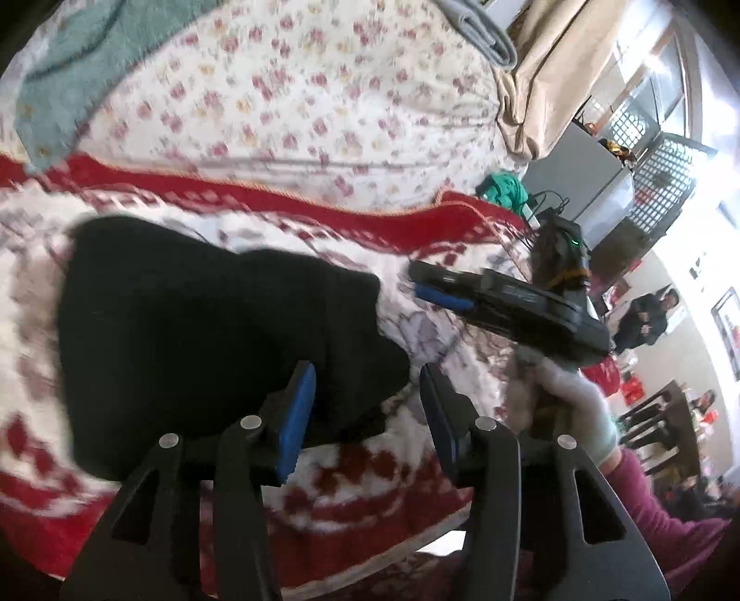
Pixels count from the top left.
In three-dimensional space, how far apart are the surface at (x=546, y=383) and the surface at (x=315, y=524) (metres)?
It's about 0.195 m.
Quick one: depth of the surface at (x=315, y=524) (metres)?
Its depth is about 0.150 m.
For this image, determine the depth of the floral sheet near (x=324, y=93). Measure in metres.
The depth is 0.405 m.
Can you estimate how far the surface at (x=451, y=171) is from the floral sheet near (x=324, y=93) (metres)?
0.331 m or so.
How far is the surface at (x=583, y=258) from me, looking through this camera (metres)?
The camera is 0.191 m from the surface at (x=583, y=258).
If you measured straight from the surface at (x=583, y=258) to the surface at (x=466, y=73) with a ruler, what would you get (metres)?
About 0.557 m apart.
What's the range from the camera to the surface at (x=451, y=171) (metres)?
Somewhere near 0.583 m.
